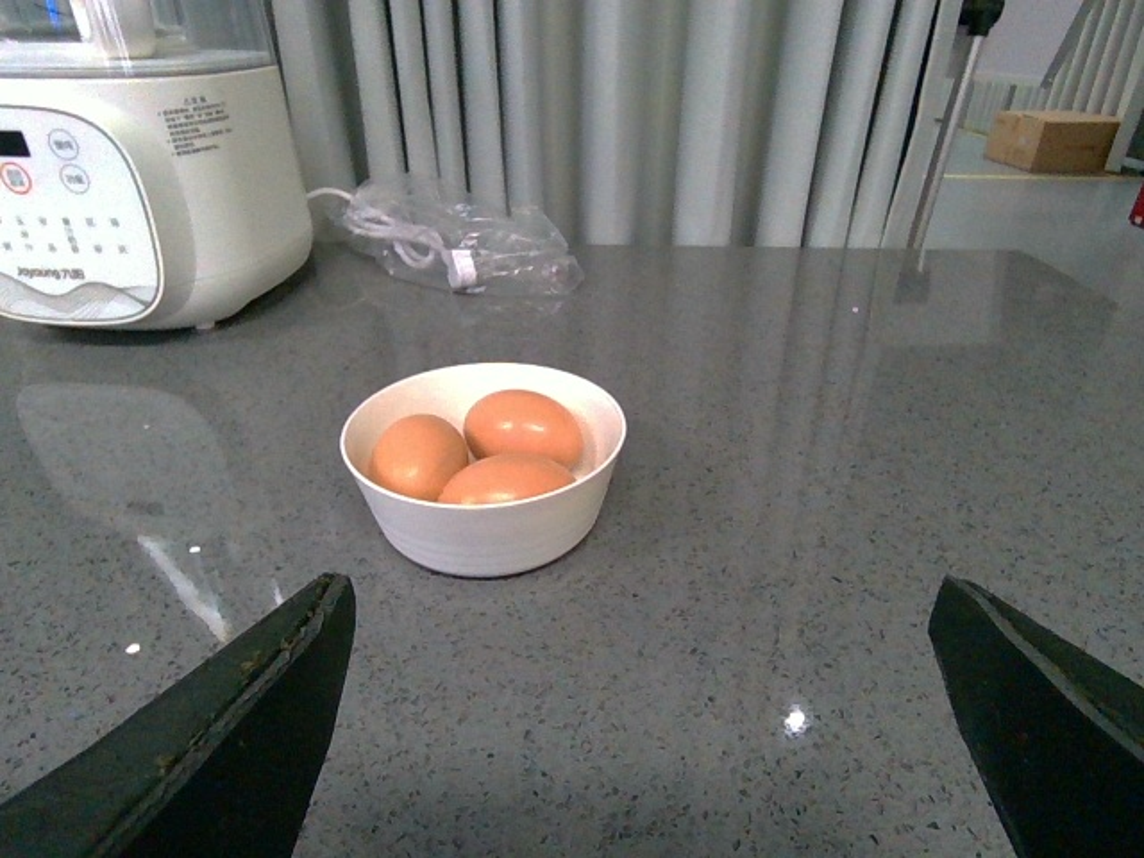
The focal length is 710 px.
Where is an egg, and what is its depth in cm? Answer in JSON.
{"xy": [503, 478], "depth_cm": 27.1}
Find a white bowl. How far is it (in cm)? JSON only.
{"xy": [490, 540], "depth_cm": 26.3}
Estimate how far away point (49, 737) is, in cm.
22.4
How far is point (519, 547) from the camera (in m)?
0.271
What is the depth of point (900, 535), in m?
0.313
